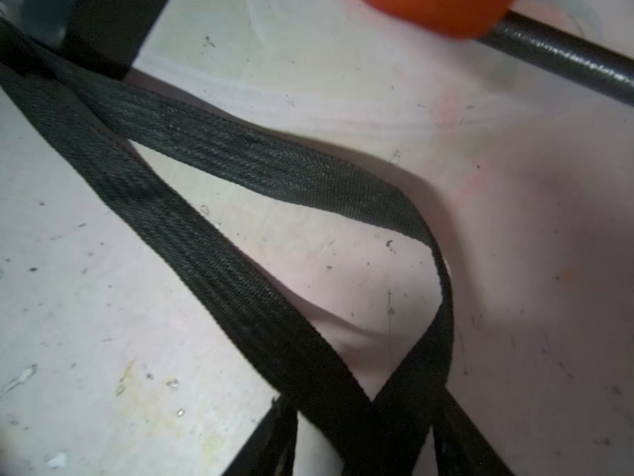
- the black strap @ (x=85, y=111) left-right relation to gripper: Left
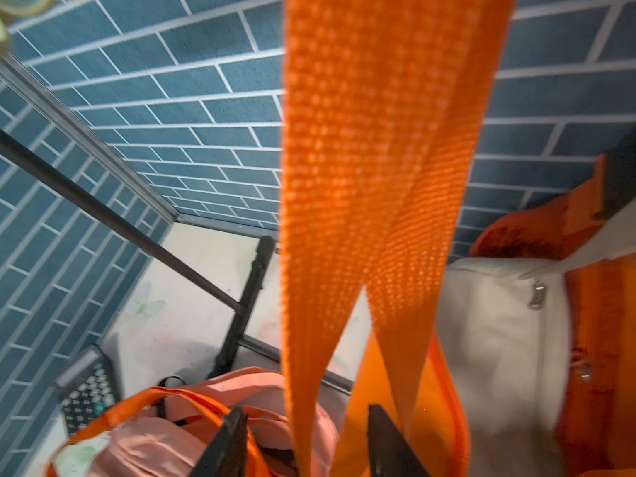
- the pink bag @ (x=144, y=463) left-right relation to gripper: Left
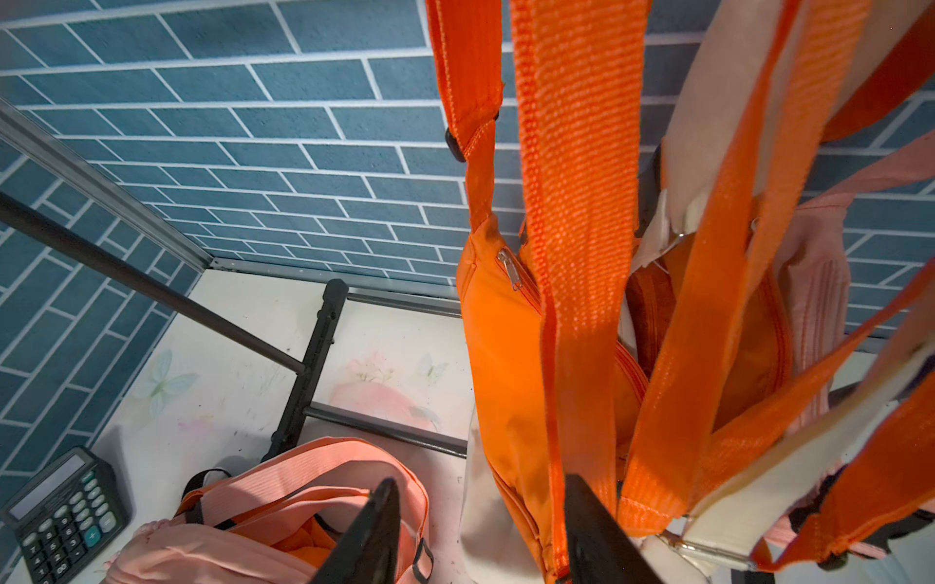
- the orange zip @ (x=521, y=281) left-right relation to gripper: Right
